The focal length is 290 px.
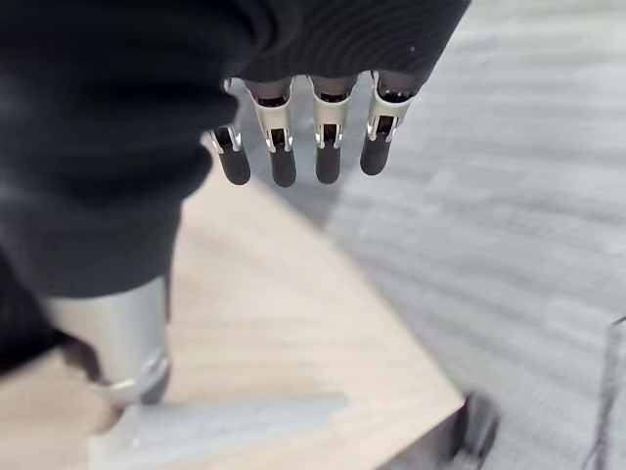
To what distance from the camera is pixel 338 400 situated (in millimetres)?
193

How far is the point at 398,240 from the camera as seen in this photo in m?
0.88

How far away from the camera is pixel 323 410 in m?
0.18

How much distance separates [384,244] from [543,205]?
15.73 inches

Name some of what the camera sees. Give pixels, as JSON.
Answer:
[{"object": "door panel", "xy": [285, 324]}]

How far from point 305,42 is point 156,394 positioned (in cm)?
10.1

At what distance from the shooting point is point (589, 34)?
3.042 feet

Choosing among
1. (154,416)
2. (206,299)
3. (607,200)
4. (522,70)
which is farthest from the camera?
(522,70)

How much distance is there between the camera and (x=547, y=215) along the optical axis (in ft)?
2.37

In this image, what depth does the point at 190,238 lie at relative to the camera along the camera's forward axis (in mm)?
187

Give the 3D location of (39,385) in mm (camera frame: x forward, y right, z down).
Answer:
(102, -92, 48)

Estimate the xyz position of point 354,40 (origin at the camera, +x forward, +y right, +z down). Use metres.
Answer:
(0.067, 0.011, -0.047)

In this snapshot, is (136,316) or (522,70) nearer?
(136,316)

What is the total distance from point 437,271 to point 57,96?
0.84 metres

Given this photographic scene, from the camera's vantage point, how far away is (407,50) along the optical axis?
0.240 feet

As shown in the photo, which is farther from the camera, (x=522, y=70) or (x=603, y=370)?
(x=522, y=70)

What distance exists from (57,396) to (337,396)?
0.16 metres

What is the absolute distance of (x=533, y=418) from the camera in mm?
560
